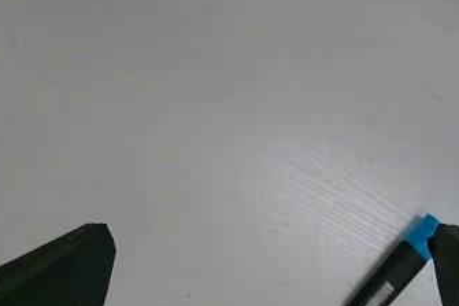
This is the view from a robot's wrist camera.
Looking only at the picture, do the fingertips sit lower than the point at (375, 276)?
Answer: no
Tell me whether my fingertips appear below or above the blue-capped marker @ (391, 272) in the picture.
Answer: above
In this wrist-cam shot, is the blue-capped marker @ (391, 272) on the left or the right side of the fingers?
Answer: right
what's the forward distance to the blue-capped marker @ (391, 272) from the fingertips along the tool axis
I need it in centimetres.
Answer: 12
